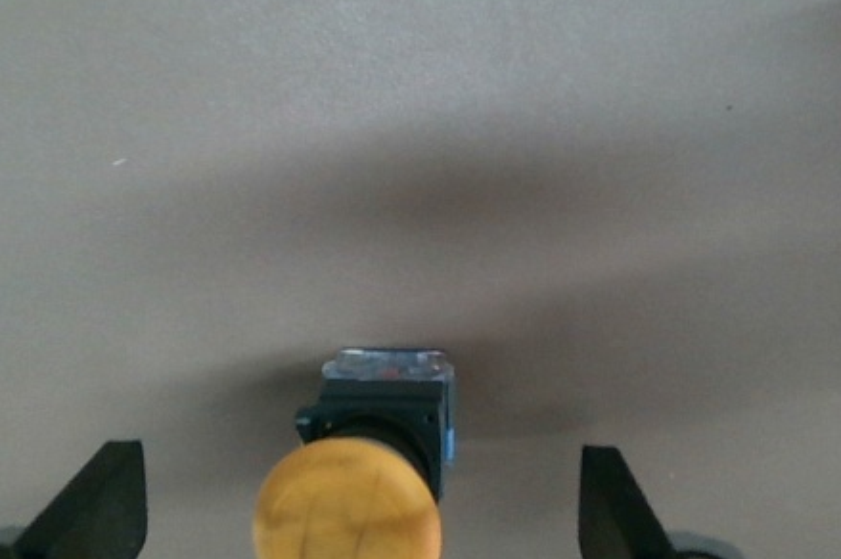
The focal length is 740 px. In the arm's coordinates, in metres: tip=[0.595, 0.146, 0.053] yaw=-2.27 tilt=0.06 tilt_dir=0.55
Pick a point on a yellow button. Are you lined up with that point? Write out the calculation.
Yellow button: pixel (347, 538)
Where the gripper would land: (369, 465)
Gap right in the picture ~ -0.003 m
Gap up in the picture ~ -0.005 m
Picture right, in the arm's axes = (cos(yaw), sin(yaw)) = (cos(-2.27), sin(-2.27)) = (-0.644, -0.765)
Picture up, in the arm's axes = (-sin(yaw), cos(yaw)) = (0.765, -0.644)
Move = gap right * picture right + gap up * picture up = -0.003 * (-0.644, -0.765) + (-0.005) * (0.765, -0.644) = (-0.002, 0.006) m
New position = tip + move = (0.595, 0.146) + (-0.002, 0.006) = (0.593, 0.152) m
Length of the move = sqrt((-0.002)**2 + 0.006**2) = 0.006 m
Lined up (within 0.02 m)? 0.006 < 0.02, so yes
